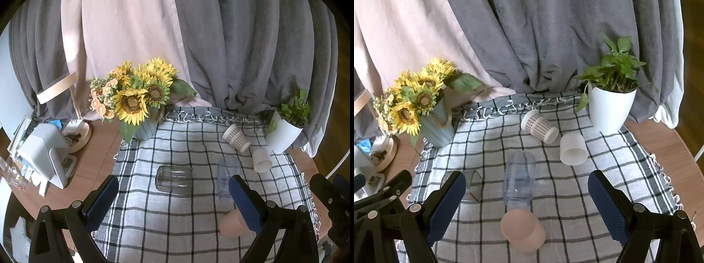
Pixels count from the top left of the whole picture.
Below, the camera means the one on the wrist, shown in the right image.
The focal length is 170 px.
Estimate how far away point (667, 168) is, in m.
0.341
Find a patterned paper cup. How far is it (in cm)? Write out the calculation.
Location: (539, 126)
Endpoints: (523, 116), (557, 136)
Size in pixels = sqrt((557 - 523)**2 + (136 - 116)**2) = 39 px
True size ~ 10.9 cm
Depth = focal length * true size / size in pixels = 170 * 10.9 / 39 = 47.5 cm
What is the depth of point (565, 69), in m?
0.495
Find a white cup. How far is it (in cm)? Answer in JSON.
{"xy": [573, 149], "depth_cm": 37.8}
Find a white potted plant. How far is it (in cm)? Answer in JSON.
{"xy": [611, 101], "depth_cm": 38.4}
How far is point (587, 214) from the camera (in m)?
0.314
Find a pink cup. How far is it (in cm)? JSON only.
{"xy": [522, 230], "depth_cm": 22.2}
